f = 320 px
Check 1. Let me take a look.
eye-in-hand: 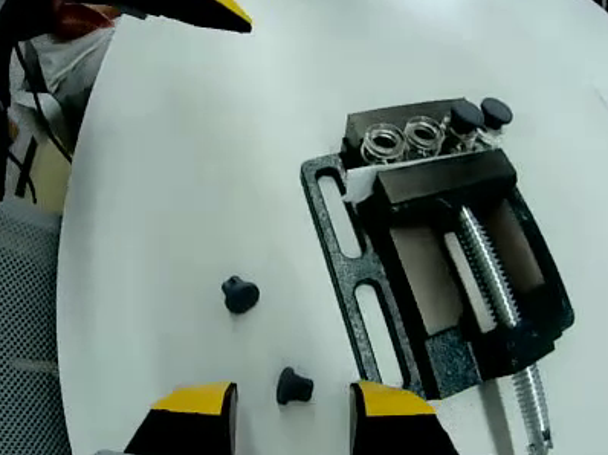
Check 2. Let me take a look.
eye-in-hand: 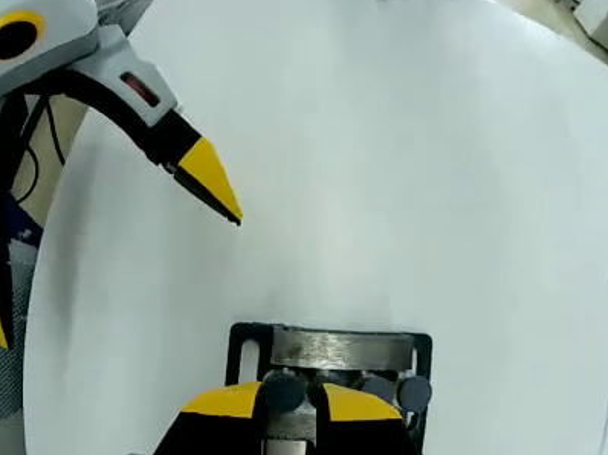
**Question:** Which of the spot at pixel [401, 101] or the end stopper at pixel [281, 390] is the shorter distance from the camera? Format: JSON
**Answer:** {"estimate": "end stopper at pixel [281, 390]"}

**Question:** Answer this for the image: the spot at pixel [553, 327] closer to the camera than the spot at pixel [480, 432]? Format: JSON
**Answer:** {"estimate": false}

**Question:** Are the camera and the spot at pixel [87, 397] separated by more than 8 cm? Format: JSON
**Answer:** {"estimate": true}

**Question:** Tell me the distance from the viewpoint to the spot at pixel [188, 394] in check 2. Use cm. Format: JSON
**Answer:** {"estimate_cm": 19.0}

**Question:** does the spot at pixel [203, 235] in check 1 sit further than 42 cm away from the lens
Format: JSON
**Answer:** {"estimate": false}

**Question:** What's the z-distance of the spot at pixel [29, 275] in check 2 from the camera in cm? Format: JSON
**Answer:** {"estimate_cm": 21.4}

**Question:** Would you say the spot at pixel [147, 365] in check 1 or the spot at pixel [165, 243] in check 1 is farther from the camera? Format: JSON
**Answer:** {"estimate": "spot at pixel [165, 243] in check 1"}

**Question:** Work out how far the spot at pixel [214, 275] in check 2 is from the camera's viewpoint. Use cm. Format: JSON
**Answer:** {"estimate_cm": 22.0}

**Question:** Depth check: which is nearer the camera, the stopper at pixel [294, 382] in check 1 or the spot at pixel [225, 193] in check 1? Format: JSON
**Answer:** {"estimate": "stopper at pixel [294, 382] in check 1"}

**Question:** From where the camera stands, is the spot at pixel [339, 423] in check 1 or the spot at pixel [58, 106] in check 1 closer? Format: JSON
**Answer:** {"estimate": "spot at pixel [339, 423] in check 1"}

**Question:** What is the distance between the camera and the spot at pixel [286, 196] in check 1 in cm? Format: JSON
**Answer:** {"estimate_cm": 19.4}

